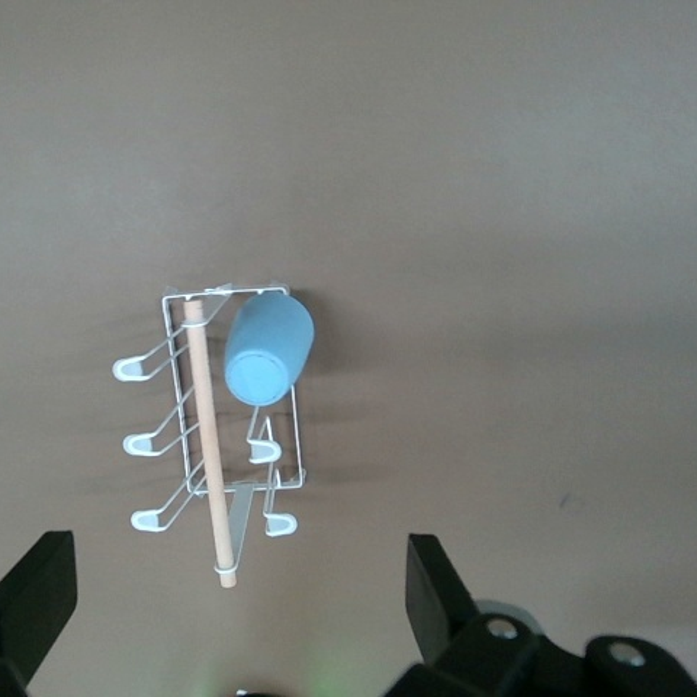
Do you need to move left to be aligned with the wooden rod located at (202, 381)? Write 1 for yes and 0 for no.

1

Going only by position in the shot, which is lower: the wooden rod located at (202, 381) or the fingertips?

The fingertips.

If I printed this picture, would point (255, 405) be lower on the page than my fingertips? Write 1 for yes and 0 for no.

0.

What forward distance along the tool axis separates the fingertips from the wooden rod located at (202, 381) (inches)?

11 in.

